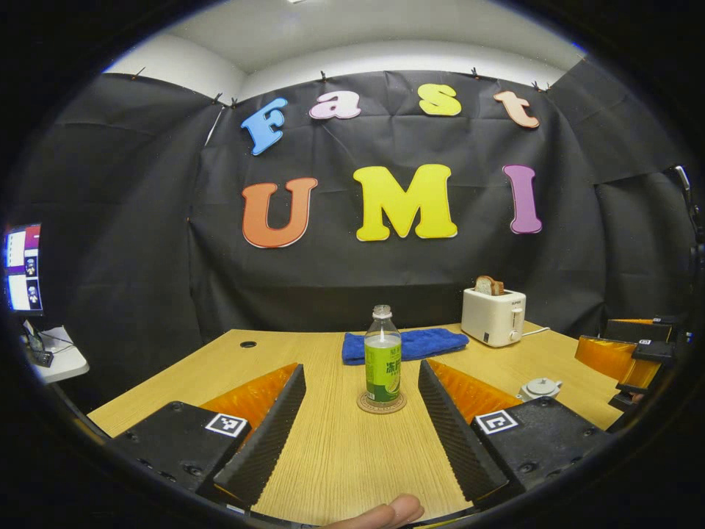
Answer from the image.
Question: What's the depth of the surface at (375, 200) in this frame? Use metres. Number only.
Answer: 0.730

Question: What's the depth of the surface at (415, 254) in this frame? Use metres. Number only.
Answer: 0.708

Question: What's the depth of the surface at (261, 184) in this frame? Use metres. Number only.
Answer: 0.797

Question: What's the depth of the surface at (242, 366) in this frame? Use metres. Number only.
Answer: 0.458

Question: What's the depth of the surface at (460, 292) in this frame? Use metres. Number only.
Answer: 0.696

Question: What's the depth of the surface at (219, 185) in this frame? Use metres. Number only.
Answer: 0.805

